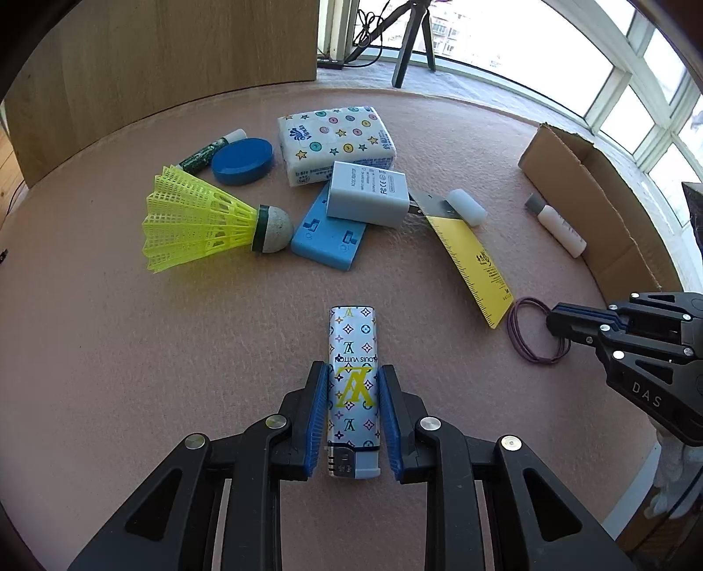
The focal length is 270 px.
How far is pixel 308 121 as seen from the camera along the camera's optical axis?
155 mm

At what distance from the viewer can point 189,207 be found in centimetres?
10.7

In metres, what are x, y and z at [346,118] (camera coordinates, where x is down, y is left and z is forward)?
(-0.128, 0.005, 0.160)

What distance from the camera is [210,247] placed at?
12.5 cm

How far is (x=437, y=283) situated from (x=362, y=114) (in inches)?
5.21

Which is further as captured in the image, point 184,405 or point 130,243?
point 130,243

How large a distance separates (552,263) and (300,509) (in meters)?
0.25

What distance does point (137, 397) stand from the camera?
10.7cm

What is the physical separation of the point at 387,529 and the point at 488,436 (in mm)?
74

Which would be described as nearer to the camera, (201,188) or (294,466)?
(294,466)

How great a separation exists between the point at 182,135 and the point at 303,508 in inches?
13.04

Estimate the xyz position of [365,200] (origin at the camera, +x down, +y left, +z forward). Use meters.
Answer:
(-0.056, -0.007, 0.145)

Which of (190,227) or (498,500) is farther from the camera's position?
(190,227)

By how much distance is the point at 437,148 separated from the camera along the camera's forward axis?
0.732ft

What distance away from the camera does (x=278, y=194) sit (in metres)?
0.17

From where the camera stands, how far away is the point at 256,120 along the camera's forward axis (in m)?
0.22

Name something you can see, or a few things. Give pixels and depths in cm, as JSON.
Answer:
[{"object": "patterned lighter", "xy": [354, 387], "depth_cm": 11.1}]

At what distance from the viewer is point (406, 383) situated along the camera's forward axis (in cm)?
13.1
